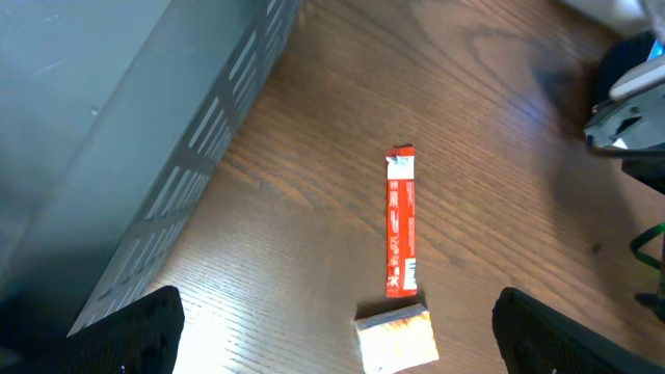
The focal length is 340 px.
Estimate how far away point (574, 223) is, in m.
0.401
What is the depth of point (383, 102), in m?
0.367
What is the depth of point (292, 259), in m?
0.341
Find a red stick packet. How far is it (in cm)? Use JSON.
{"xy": [400, 156], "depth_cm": 36.0}
